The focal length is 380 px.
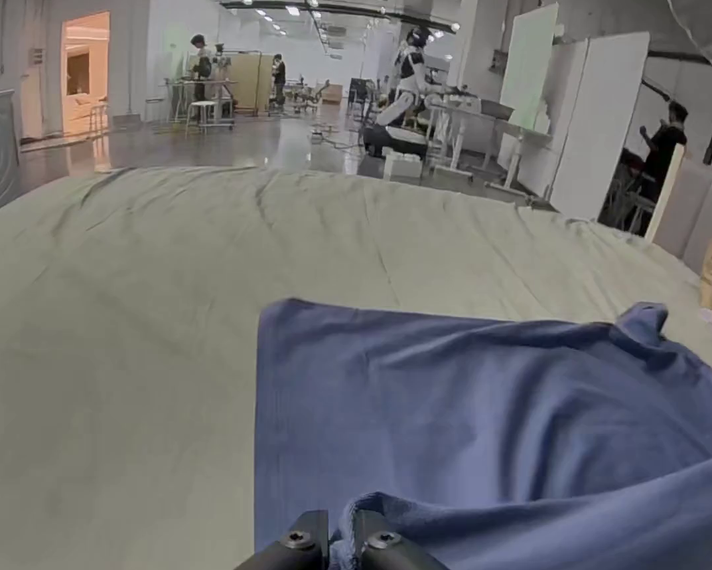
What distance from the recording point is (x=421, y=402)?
0.293 meters

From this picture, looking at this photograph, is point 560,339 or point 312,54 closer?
point 560,339

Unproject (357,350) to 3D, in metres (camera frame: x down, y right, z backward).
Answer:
(0.059, 0.001, -0.339)

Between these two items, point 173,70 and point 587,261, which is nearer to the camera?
point 587,261

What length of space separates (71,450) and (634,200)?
14.197 feet

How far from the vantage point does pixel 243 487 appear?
0.675 feet

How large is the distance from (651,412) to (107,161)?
453.0cm

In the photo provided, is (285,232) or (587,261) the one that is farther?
(587,261)

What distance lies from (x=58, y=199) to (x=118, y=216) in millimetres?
276

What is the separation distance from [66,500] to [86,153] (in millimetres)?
5202

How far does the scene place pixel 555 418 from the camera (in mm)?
286

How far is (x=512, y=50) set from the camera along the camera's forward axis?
3.835 metres

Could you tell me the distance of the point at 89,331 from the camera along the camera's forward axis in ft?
1.025

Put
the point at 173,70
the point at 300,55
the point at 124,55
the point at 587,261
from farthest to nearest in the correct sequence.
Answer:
the point at 300,55 > the point at 173,70 > the point at 124,55 > the point at 587,261

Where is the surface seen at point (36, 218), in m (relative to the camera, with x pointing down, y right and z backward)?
(-0.165, -0.631, -0.576)

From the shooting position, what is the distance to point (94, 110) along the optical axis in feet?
17.225

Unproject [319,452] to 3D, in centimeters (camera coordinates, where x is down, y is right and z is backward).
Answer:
(11.3, -2.4, -23.7)

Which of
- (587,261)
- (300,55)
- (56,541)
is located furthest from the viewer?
(300,55)

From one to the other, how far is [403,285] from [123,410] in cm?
34.4

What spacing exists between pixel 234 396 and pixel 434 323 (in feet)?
0.737

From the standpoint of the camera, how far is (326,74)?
22.278 feet

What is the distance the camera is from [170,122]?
5.509 meters

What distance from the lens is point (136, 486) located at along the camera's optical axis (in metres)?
0.190
